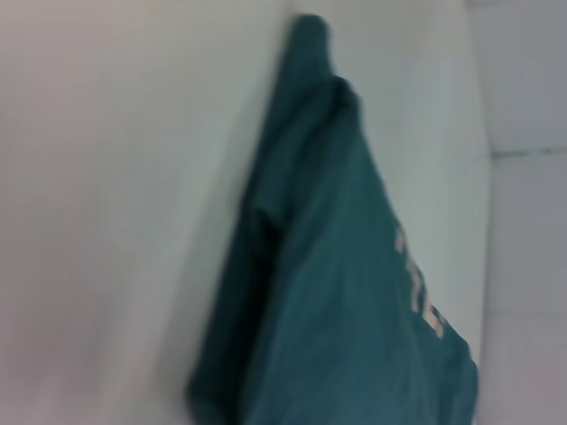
Comparing the spot at (150, 94) and the spot at (521, 312), the more distant object is the spot at (521, 312).
When the spot at (246, 18) and the spot at (553, 283) are compared by distance to the camera, the closer is the spot at (246, 18).
The vector from the spot at (246, 18) to the spot at (150, 94) has a length of 9 centimetres.
From the camera's viewpoint, the farther of the spot at (328, 40) and the spot at (119, 381) is the spot at (328, 40).
In camera coordinates, the spot at (501, 240) has a depth of 111 centimetres.
